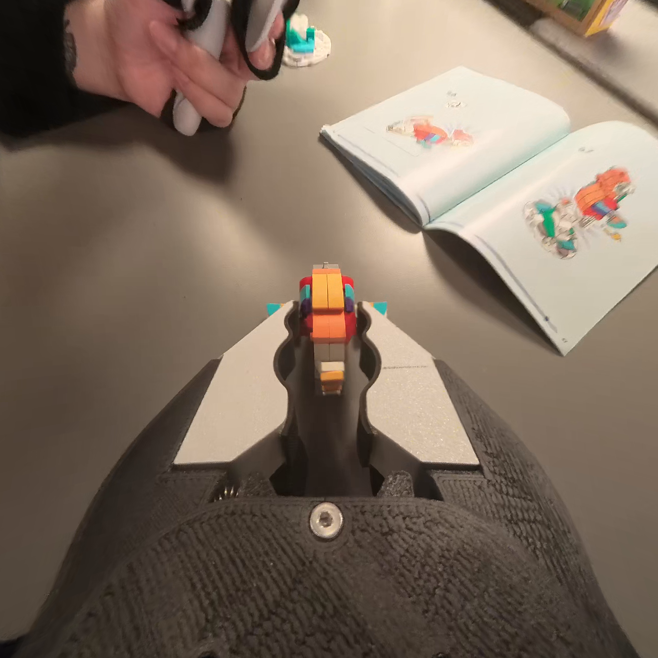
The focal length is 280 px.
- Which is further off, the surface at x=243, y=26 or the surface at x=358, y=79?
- the surface at x=358, y=79
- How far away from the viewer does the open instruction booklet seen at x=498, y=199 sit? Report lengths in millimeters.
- 190 millimeters
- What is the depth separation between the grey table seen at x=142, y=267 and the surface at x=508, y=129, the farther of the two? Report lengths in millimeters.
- 40 millimeters
